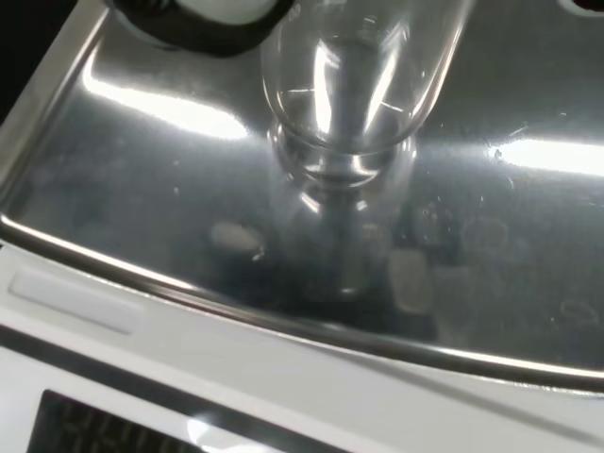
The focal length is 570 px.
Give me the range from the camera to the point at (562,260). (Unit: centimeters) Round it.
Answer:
From the viewpoint of this photo, the point at (562,260) is 16 cm away.
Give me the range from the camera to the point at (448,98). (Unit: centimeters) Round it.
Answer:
From the viewpoint of this photo, the point at (448,98) is 18 cm away.
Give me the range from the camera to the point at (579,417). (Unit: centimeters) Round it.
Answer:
From the viewpoint of this photo, the point at (579,417) is 16 cm away.
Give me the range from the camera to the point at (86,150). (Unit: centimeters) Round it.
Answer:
From the viewpoint of this photo, the point at (86,150) is 19 cm away.
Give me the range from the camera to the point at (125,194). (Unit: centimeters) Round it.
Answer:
From the viewpoint of this photo, the point at (125,194) is 19 cm away.
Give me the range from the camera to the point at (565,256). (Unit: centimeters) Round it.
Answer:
From the viewpoint of this photo, the point at (565,256) is 16 cm away.
